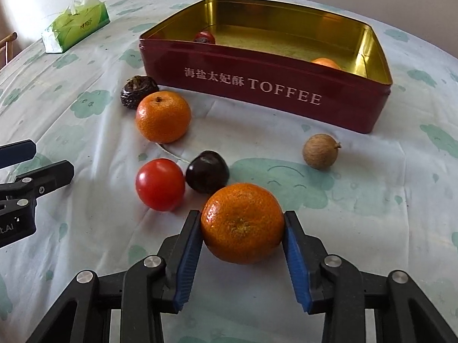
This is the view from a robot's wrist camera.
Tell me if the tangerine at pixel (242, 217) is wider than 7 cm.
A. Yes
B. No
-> B
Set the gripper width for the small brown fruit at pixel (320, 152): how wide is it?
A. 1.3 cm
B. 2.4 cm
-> B
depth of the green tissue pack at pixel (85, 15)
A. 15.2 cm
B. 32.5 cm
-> B
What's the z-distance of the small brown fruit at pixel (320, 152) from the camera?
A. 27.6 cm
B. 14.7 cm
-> B
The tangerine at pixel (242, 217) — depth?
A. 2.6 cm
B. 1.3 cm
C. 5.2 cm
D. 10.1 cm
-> D
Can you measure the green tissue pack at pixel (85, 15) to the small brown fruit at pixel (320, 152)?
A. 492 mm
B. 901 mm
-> A
